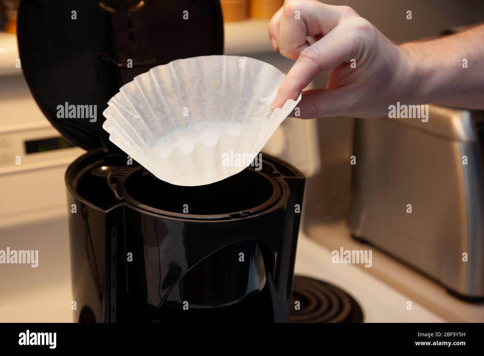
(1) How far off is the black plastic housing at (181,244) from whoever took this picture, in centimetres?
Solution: 65.2 cm
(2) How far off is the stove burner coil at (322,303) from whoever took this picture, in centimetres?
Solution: 93.2 cm
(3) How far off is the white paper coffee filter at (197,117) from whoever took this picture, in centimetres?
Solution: 73.7 cm
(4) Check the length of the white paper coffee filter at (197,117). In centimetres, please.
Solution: 17.0 cm
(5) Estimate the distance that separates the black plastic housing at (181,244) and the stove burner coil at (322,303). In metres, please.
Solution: 0.325 m
